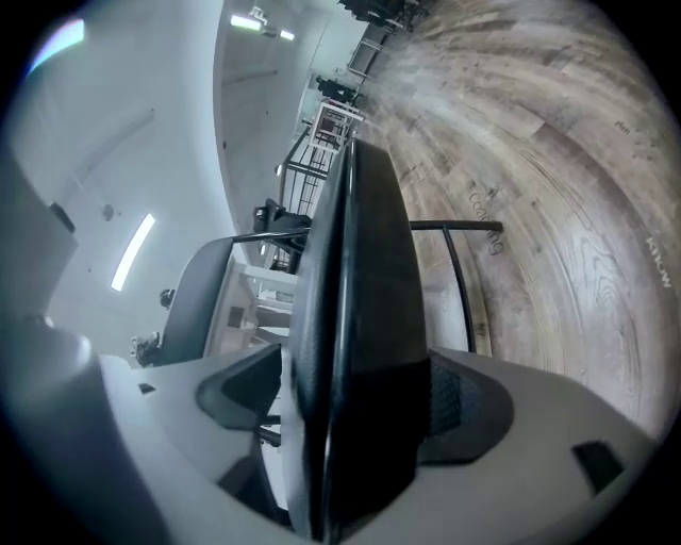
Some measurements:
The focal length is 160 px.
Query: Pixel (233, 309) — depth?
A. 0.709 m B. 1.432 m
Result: A
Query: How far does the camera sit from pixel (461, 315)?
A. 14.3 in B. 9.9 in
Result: A
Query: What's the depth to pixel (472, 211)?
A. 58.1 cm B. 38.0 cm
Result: B
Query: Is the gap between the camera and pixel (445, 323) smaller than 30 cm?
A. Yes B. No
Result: B
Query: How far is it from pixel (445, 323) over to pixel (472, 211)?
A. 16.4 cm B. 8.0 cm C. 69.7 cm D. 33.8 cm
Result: D
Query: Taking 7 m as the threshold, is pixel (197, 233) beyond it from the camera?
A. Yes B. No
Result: B
